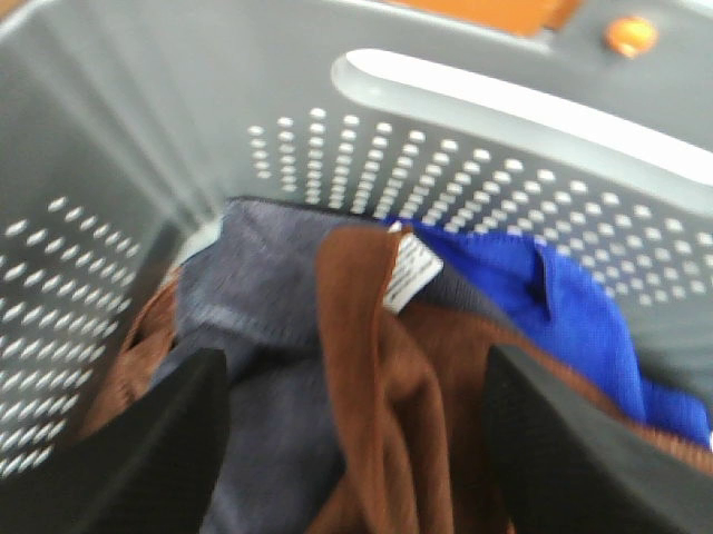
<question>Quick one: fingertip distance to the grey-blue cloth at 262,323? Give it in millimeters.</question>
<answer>90 millimeters.</answer>
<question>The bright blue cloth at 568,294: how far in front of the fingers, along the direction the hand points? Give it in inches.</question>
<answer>Roughly 3.8 inches ahead of the tips.</answer>
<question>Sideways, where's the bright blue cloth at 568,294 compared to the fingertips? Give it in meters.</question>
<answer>My estimate is 0.088 meters right.</answer>
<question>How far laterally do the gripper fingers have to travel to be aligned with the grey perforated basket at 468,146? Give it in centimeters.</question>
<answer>Close to 3.4 centimeters right.</answer>
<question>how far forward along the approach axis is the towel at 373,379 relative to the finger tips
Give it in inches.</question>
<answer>Still 1.4 inches.</answer>
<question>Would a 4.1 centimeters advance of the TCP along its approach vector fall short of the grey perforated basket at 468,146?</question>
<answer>yes</answer>
